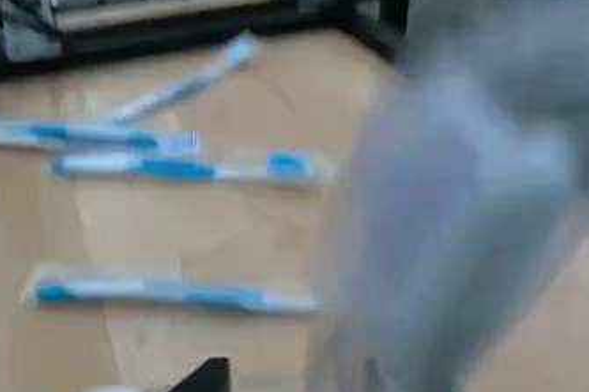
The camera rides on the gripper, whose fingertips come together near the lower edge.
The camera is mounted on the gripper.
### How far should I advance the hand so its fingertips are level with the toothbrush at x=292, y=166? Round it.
29 cm

